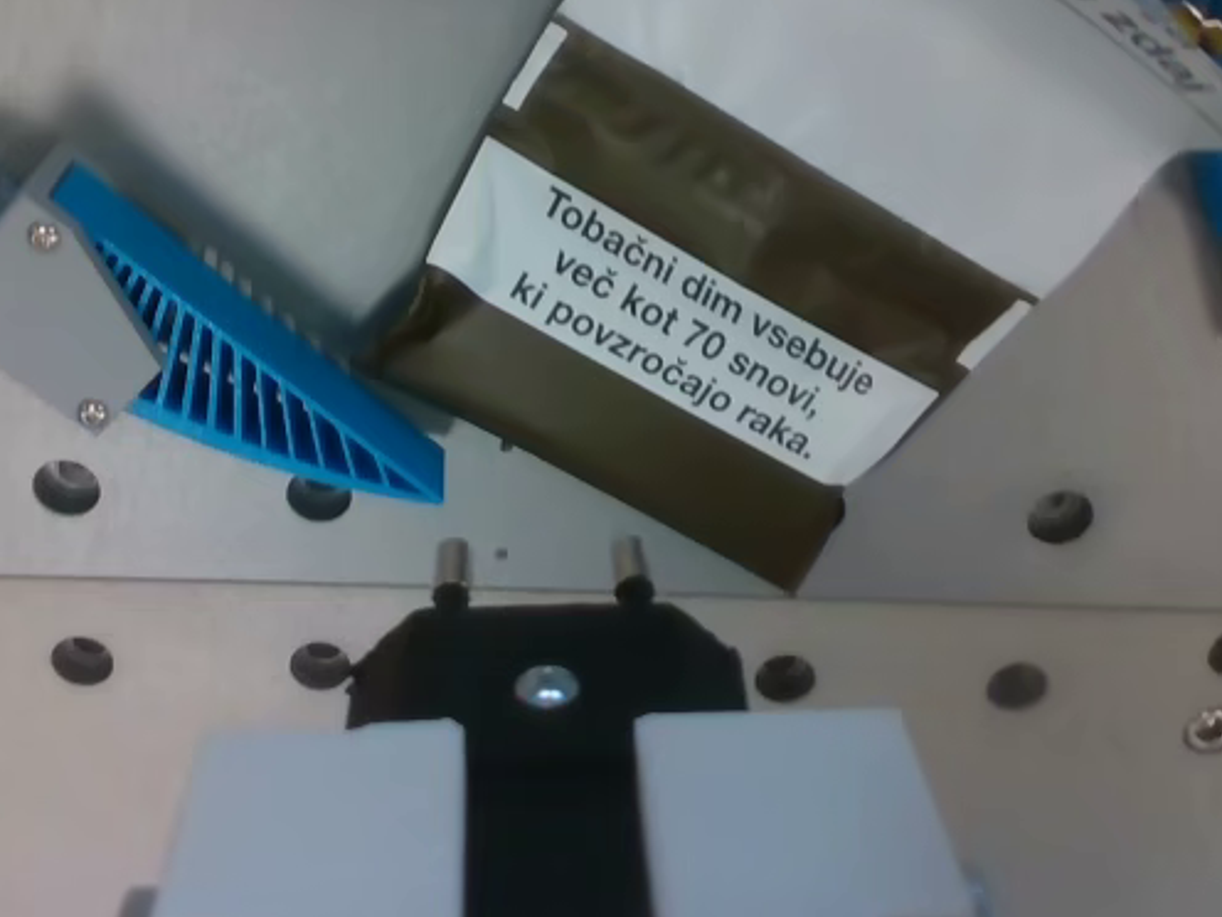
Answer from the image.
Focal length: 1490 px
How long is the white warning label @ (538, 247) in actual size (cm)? 13.8
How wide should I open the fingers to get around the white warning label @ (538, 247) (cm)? 3.5
